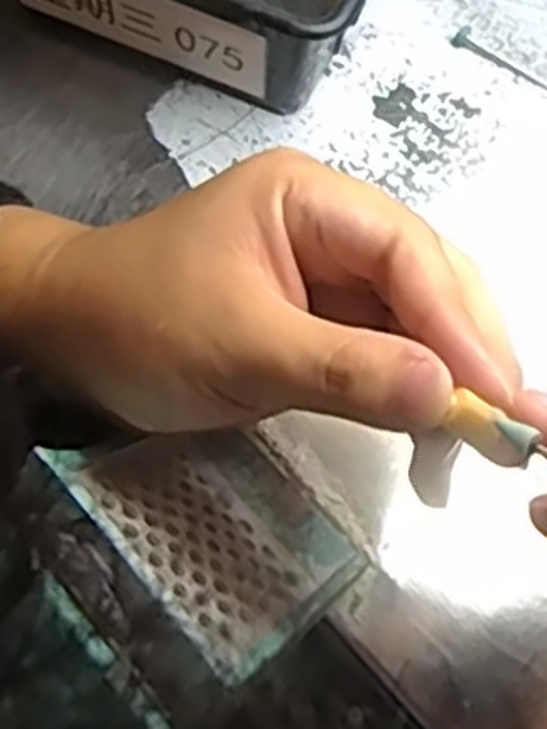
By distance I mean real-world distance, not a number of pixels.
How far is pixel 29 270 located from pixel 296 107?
15.3cm

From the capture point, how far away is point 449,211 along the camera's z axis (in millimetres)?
373

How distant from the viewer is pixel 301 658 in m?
0.355

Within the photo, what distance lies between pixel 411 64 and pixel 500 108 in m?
0.041

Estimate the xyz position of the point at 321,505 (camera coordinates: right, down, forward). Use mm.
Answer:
(15, 44, 328)

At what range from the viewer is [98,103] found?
0.382 m

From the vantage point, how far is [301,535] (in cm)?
31.7

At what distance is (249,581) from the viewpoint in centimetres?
29.1

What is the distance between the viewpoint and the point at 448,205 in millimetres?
373

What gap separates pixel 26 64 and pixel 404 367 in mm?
236

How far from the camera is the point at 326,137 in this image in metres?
0.382

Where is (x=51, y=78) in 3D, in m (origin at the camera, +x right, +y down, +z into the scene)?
(-0.090, -0.116, 0.384)

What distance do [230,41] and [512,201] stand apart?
12.4cm

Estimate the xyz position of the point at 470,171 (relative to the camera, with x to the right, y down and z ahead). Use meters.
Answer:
(0.077, -0.076, 0.382)

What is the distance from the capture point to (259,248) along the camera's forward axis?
10.09 inches

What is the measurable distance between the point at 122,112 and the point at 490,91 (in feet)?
0.497

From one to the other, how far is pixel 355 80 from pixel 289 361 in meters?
0.196

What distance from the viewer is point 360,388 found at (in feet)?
0.772
